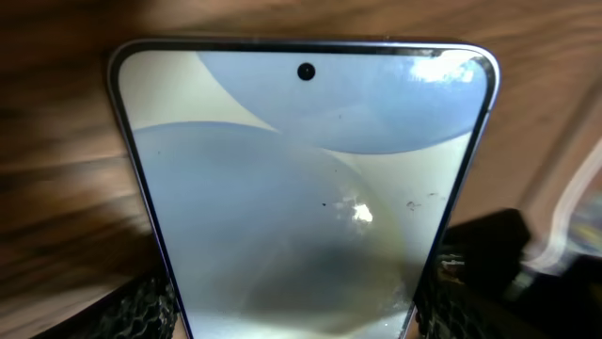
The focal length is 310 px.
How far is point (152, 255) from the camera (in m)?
0.089
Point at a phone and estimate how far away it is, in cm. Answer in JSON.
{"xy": [302, 140], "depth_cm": 7.2}
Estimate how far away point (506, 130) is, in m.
0.196
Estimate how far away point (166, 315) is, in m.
0.087
